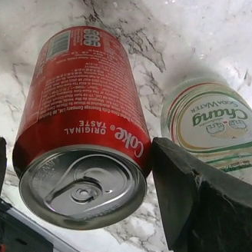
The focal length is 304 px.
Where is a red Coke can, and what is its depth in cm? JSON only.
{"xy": [80, 150], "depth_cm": 11.9}
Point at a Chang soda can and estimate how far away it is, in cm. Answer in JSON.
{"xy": [222, 131], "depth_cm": 17.5}
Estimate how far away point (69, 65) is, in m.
0.160
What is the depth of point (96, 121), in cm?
12.8
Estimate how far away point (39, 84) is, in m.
0.160
